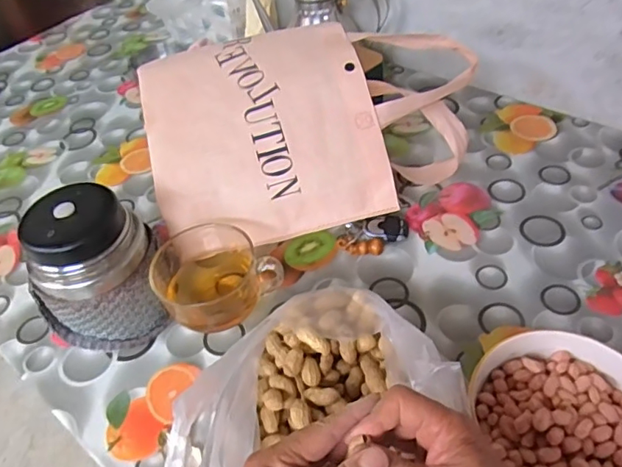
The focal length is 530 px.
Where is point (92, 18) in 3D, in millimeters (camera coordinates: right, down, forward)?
(-451, -444, 1101)

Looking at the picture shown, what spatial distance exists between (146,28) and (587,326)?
3.078 ft

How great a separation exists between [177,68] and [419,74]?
35.9 centimetres

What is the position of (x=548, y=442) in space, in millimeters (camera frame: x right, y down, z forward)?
(172, 152, 387)

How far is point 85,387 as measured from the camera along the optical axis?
0.532 meters

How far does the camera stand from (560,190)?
62.6 centimetres

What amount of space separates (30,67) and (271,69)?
61.8 centimetres

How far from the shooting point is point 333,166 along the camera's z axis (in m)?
0.579

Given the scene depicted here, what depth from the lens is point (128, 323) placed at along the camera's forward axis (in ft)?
1.741

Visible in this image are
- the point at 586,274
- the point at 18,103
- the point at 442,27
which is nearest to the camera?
the point at 586,274

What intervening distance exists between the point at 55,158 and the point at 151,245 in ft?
1.184

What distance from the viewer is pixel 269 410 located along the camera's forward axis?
1.447 ft

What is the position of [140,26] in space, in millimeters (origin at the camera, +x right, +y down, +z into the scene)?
(-338, -412, 1059)

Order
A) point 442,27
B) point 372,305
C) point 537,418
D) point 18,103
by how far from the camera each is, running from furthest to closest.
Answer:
point 18,103 → point 442,27 → point 372,305 → point 537,418

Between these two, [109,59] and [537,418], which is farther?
[109,59]

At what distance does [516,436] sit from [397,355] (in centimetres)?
10.4

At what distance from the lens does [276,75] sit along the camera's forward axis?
0.600 metres

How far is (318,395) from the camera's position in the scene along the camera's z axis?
1.474 ft

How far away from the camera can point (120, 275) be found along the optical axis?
507 mm

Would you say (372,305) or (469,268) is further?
(469,268)

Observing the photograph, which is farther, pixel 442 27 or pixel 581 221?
pixel 442 27

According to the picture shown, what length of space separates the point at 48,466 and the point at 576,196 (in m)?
0.911

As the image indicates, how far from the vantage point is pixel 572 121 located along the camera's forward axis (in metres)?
0.702
